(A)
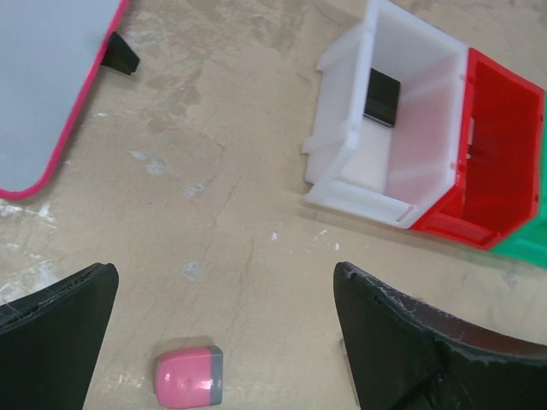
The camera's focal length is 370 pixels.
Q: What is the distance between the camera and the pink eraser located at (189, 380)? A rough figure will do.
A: 286 mm
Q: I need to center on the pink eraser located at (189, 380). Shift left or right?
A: Left
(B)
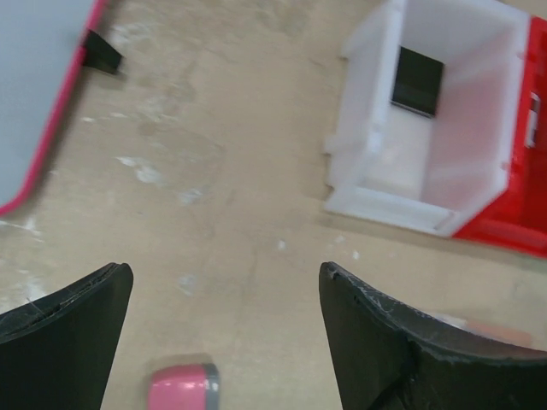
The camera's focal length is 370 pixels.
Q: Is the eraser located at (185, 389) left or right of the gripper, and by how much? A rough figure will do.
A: 34 mm to the left
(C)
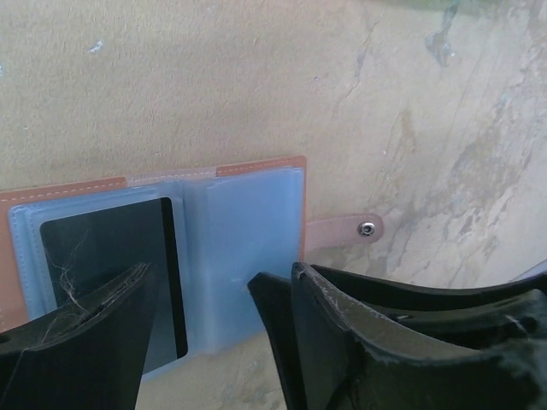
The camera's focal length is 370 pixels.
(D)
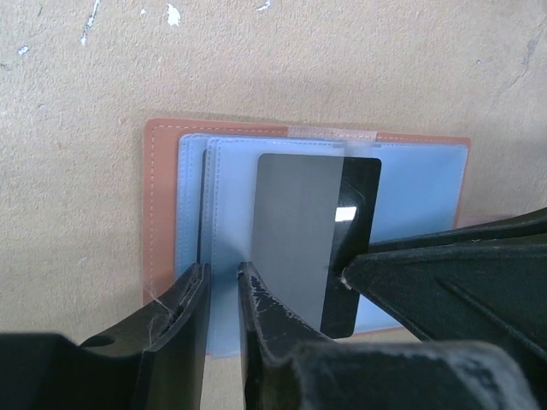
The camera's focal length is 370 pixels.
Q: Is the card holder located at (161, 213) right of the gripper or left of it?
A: Left
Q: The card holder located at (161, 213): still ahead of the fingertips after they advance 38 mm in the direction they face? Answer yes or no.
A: No
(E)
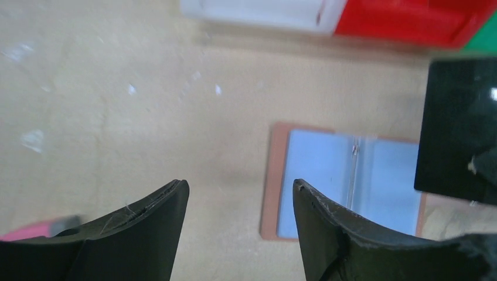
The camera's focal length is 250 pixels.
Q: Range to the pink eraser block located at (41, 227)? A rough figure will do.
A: 181 mm
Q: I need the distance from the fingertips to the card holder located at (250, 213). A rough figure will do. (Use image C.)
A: 48 mm
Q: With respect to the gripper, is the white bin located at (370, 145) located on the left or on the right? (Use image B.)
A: Right
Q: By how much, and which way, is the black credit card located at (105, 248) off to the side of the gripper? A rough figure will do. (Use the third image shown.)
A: 49 mm to the left
